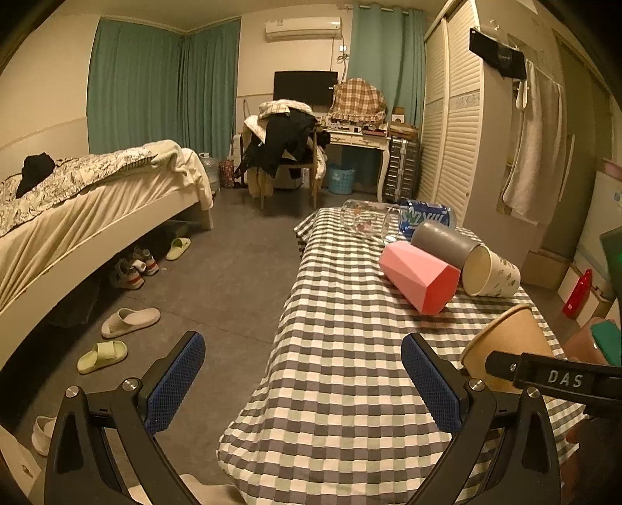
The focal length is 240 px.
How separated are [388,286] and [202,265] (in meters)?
1.168

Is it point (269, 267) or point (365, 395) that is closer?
point (365, 395)

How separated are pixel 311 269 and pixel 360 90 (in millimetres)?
2624

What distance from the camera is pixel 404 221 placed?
0.422m

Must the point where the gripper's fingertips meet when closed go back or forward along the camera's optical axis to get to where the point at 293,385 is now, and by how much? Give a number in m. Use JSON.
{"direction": "forward", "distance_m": 0.048}

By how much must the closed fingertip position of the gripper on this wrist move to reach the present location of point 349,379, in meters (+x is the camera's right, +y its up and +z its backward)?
(0.041, -0.062, -0.055)

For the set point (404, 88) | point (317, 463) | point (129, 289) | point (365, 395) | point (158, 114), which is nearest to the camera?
point (317, 463)

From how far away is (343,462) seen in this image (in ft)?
0.404

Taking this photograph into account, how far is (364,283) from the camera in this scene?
11.83 inches

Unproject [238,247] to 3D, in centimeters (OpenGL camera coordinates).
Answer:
(-39.3, 11.4, -144.2)

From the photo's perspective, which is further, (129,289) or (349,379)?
(129,289)

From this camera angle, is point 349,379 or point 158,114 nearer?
point 349,379

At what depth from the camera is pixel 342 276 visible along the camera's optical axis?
0.316 metres

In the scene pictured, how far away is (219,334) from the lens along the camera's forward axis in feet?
2.822

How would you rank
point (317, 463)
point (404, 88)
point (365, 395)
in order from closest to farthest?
point (317, 463) < point (365, 395) < point (404, 88)

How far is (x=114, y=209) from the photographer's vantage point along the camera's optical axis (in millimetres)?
814

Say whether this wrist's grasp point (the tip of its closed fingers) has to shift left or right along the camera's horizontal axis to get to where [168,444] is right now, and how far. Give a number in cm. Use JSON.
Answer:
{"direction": "left", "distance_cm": 38.8}

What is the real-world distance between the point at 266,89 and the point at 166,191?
7.019 ft

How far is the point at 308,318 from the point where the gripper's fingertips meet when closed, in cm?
11.8

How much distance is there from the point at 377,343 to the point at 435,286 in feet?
0.284

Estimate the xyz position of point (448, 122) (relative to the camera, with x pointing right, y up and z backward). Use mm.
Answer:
(1185, 1164, -1418)

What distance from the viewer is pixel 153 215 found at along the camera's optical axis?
3.494 ft

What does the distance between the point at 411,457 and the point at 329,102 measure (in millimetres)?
2901

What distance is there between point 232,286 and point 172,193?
0.647 meters

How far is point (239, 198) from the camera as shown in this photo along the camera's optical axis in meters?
2.296

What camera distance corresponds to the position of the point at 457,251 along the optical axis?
27.6 centimetres

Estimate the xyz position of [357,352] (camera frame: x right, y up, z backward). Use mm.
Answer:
(52, -81, -210)
